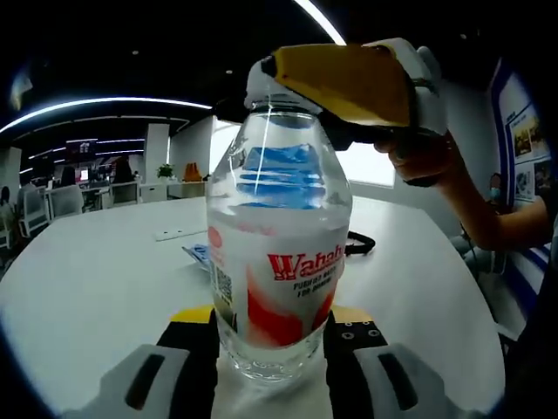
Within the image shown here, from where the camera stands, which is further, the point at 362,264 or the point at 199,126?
the point at 199,126

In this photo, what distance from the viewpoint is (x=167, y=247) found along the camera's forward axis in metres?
0.308

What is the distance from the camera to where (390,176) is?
192.7cm

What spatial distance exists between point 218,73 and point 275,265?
12.409ft

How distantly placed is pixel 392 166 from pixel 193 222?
2293 millimetres

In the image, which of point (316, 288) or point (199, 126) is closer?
point (316, 288)

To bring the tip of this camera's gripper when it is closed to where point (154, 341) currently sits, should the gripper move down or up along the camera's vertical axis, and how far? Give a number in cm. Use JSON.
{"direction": "down", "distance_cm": 5.2}

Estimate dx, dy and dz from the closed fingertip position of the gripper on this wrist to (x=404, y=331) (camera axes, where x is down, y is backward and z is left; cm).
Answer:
(6.0, -0.5, -13.5)

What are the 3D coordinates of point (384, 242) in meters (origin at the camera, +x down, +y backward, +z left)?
(0.048, -0.398, -0.268)

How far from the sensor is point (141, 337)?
10.9cm

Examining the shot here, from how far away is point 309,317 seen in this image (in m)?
0.074

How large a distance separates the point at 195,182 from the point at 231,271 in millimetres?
3447

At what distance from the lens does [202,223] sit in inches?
18.73

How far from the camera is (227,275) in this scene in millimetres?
67

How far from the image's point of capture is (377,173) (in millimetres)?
2043

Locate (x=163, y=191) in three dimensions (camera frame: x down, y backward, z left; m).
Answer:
(-0.554, -2.838, 1.985)

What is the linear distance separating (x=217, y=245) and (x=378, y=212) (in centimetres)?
95.4

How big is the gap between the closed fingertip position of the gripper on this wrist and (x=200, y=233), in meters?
0.323

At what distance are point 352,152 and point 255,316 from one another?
8.509ft

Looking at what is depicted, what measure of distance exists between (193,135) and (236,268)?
19.664 ft

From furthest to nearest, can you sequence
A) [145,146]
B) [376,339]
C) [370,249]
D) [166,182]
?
[145,146] → [166,182] → [370,249] → [376,339]

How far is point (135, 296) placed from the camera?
0.160 m

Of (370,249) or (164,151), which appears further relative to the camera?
(164,151)

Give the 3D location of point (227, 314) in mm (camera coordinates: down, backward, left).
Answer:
(42, -76, 22)

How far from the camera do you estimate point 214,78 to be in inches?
102.15

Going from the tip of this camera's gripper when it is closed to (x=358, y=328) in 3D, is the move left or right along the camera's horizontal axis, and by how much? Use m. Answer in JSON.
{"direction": "right", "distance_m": 0.045}

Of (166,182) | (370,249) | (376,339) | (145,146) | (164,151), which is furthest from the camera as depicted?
(164,151)
